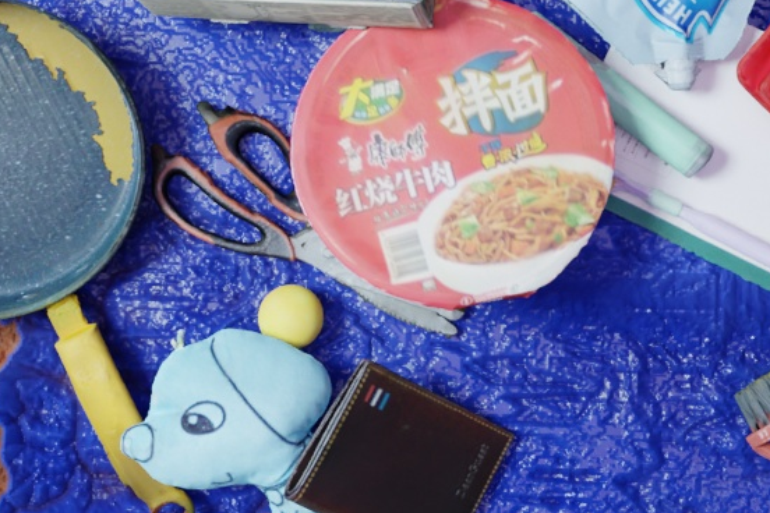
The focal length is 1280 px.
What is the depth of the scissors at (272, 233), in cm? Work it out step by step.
Opposite edges: (152, 189), (462, 314)
Physical size parallel to the image plane: about 21.2 cm
Size in the image = sqrt((462 - 152)^2 + (314 - 189)^2) = 334 px
Distance from the camera = focal length * physical size / size in the image = 1280 * 21.2 / 334 = 81.2 cm
